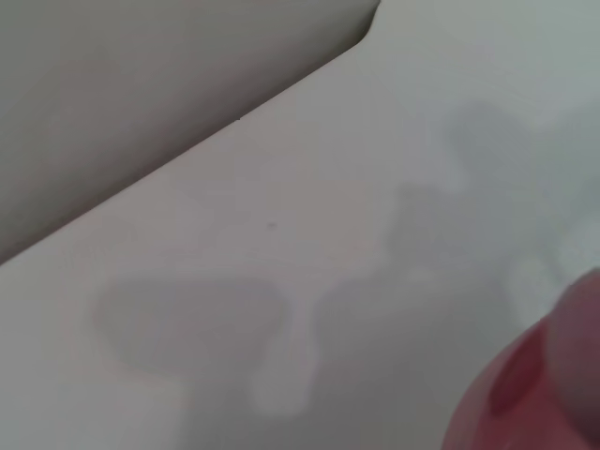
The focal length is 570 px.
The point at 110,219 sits 13.7 inches from the camera.
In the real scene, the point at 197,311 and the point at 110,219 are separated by 3.3 inches, point to point.
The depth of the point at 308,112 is 15.4 inches.
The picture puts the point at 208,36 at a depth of 13.7 inches.
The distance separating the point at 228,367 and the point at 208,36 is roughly 7.7 inches.
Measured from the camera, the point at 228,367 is 11.9 inches away.
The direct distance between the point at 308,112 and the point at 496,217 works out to 5.5 inches.
